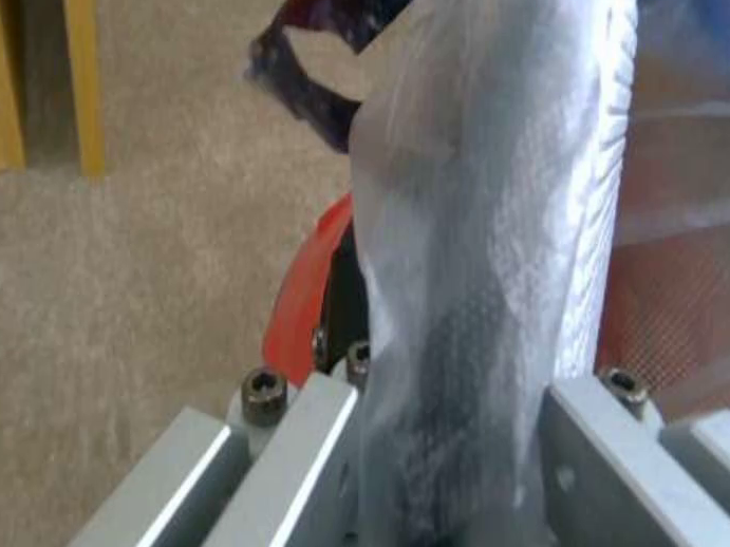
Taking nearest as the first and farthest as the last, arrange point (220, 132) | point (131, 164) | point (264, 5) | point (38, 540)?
point (38, 540) < point (131, 164) < point (220, 132) < point (264, 5)

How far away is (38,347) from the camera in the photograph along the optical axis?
0.498m

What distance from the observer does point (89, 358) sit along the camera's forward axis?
51.0cm

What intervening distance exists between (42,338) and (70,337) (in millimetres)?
24

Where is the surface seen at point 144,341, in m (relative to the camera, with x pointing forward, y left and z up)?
(0.537, 0.230, -0.053)

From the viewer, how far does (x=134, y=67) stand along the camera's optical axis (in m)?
0.722

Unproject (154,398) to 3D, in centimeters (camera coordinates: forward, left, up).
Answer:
(51.4, 20.9, -9.3)

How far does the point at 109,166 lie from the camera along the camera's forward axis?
2.056ft

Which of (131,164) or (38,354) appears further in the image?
(131,164)

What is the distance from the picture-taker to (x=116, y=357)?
0.520 m

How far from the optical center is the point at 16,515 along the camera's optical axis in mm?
431

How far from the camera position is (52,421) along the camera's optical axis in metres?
0.473

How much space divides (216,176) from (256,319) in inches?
6.82

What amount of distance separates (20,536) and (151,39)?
0.547m

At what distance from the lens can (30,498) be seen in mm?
440

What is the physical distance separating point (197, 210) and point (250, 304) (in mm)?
121

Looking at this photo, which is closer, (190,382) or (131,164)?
(190,382)

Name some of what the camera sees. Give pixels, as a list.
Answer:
- clear bag liner (485, 256)
